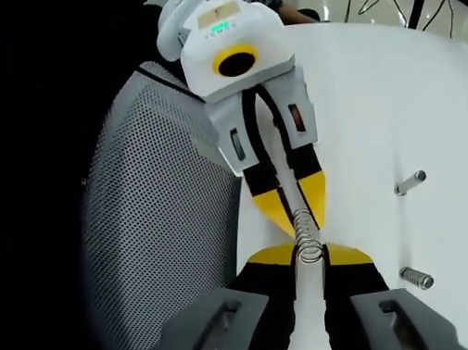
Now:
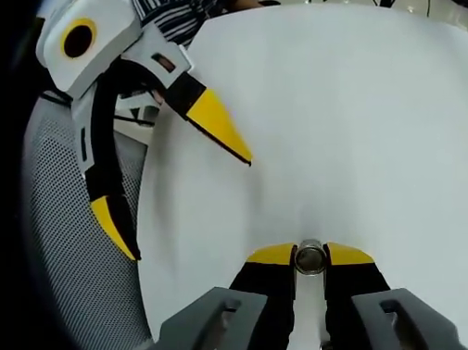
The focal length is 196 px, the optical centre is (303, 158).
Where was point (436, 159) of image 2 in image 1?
[458, 146]
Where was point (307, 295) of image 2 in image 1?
[392, 228]
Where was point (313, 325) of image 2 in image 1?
[396, 251]
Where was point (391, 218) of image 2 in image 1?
[435, 179]
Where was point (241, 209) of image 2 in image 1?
[348, 172]
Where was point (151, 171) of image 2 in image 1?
hidden
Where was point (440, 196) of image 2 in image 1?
[462, 169]
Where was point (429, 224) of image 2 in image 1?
[456, 185]
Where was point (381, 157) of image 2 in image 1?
[427, 143]
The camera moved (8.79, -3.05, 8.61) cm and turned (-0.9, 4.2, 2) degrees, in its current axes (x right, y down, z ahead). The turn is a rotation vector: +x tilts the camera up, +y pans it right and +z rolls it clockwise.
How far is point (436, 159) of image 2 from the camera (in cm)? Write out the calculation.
Match in image 1: (458, 146)
Lens distortion: too large to triangulate
Estimated depth ≈ 15.9 cm
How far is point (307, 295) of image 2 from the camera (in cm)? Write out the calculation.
Match in image 1: (392, 228)
Lens distortion: too large to triangulate
Estimated depth ≈ 12.2 cm
